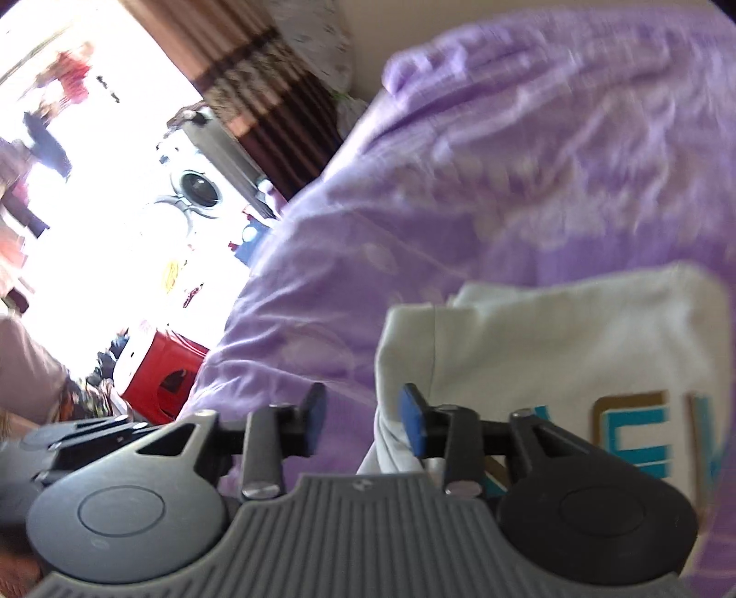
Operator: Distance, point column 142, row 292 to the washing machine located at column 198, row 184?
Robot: ~97.7 centimetres.
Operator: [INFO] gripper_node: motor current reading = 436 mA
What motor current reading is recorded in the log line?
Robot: The recorded motor current reading is 436 mA.
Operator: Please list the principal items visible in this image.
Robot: Gripper, folded garment, purple bedding, curtain, washing machine, red plastic item, hanging laundry
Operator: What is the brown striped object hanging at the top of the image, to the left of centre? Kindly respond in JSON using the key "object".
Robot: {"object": "curtain"}
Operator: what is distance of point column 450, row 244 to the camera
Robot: ~30.9 centimetres.
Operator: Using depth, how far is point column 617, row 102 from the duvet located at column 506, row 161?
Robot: ~20.1 centimetres.
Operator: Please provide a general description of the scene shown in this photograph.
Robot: The photograph shows a gripper positioned above a bed covered in patterned purple fabric, with a folded pale garment lying in front of it. In the background, a brown curtain hangs beside a very bright area containing a washing machine and hanging laundry. A red plastic item stands on the floor beside the bed.
